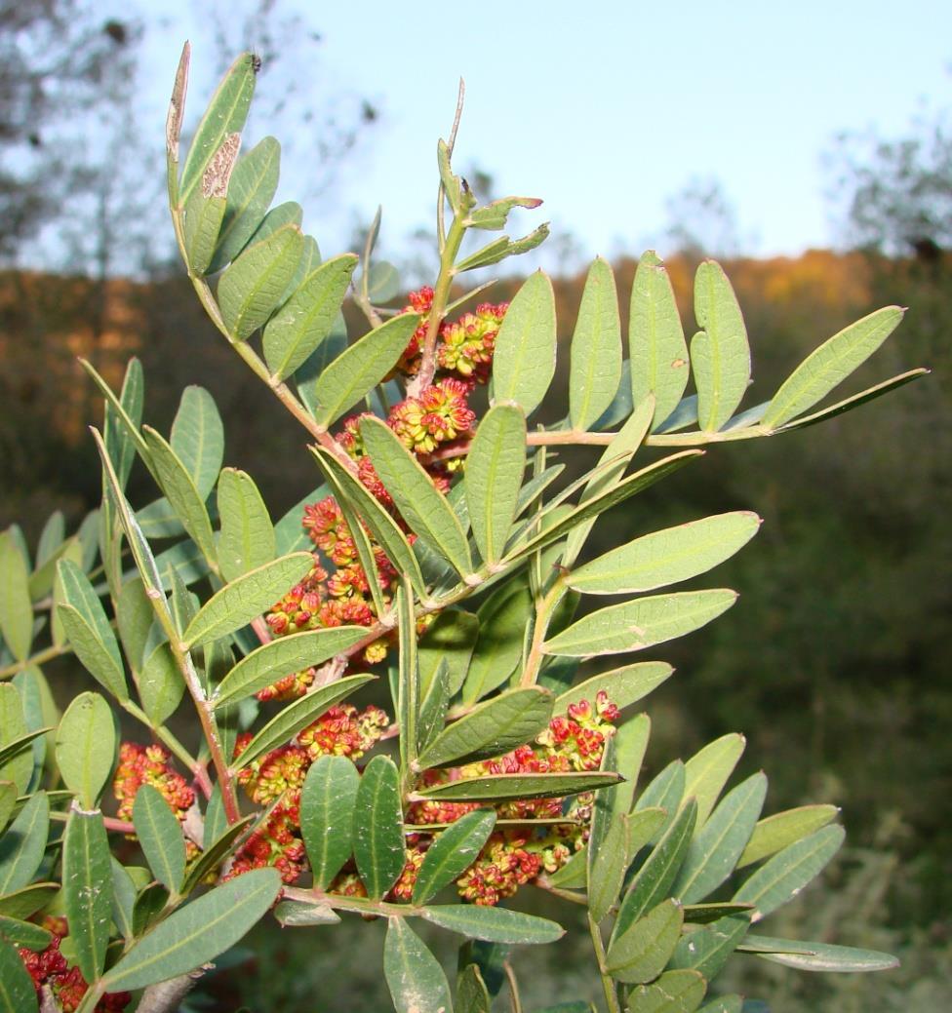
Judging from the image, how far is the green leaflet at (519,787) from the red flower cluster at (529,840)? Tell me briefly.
My estimate is 0.042 metres.
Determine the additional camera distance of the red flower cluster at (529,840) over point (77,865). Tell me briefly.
0.035 metres.
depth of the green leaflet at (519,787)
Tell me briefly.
About 0.212 metres.
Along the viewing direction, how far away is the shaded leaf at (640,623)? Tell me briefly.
0.234 metres, roughly.
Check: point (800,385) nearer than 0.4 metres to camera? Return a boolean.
true
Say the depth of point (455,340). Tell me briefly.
About 0.249 metres from the camera.
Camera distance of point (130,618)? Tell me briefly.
0.261 metres or so.
